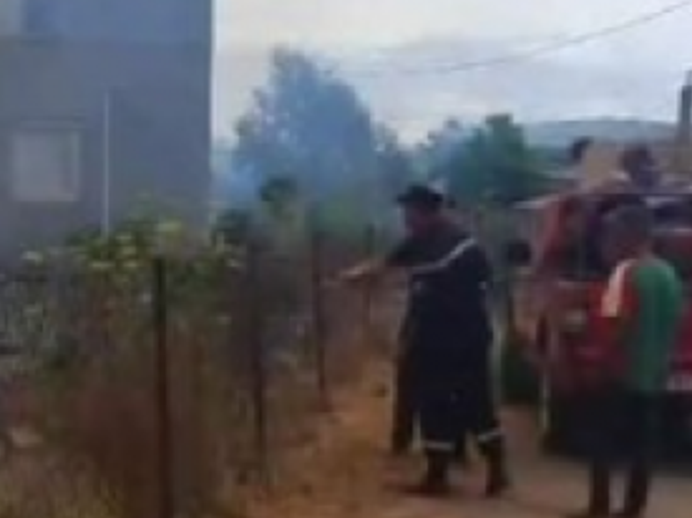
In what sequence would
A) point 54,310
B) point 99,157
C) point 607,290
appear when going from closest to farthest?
point 54,310 < point 607,290 < point 99,157

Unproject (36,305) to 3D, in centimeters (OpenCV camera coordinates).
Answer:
(-104, 16, 566)

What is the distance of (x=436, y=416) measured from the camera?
306 inches

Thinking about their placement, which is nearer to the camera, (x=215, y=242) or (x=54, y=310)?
(x=54, y=310)

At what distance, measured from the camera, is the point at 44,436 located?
5534mm

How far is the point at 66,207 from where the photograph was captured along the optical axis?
1418cm

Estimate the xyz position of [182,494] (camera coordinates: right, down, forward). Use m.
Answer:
(-0.58, 0.84, 6.04)

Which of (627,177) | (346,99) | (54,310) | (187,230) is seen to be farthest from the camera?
(346,99)

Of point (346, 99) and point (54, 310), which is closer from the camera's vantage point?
point (54, 310)

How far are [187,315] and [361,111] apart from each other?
1518cm

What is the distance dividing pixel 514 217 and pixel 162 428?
9.01m

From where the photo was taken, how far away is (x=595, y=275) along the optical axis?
9028 millimetres

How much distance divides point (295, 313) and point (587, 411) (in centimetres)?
227

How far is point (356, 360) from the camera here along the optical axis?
12.8 metres

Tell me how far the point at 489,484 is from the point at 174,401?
2.25 meters

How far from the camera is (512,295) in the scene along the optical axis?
11.1 m

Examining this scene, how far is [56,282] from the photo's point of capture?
5.74 meters

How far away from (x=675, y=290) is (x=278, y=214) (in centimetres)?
614

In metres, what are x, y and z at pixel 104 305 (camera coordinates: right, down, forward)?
(-0.89, 0.17, 6.21)

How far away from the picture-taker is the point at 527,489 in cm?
798

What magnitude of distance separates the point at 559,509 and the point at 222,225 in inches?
161

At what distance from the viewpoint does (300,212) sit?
1352 cm
